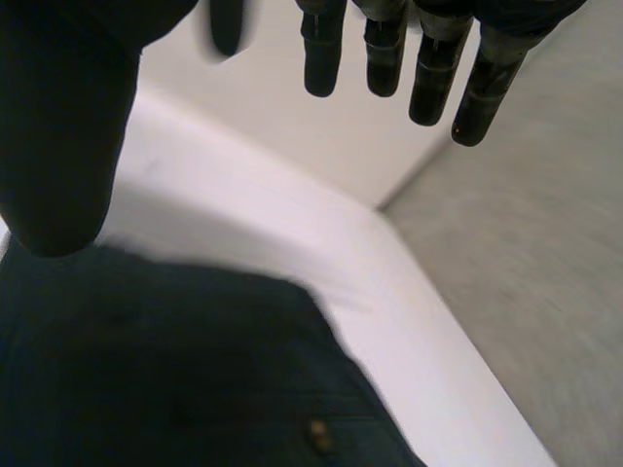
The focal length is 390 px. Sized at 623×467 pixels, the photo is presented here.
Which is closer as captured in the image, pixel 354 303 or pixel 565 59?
pixel 354 303

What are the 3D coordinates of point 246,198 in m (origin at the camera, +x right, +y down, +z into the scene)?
(-0.085, -0.043, 0.532)

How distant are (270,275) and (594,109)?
636 millimetres

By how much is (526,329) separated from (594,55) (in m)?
0.51

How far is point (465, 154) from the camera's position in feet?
2.70

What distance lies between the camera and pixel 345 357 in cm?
40.3

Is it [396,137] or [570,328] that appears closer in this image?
[570,328]

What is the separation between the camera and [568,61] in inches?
28.31

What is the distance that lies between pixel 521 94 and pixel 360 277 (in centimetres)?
52.9

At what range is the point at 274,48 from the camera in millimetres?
628

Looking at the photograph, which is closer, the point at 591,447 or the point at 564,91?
the point at 591,447

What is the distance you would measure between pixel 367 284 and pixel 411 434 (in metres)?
0.23

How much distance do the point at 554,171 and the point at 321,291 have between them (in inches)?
19.43

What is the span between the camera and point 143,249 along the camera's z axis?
334mm

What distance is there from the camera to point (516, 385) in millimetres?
602

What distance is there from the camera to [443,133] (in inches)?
33.87

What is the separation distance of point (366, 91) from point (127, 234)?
552 mm

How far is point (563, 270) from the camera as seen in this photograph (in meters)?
0.61

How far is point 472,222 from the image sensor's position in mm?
757

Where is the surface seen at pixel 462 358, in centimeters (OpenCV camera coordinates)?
(24.4, 20.2, 60.1)

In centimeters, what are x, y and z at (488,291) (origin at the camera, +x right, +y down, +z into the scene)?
(32.4, 11.0, 68.7)
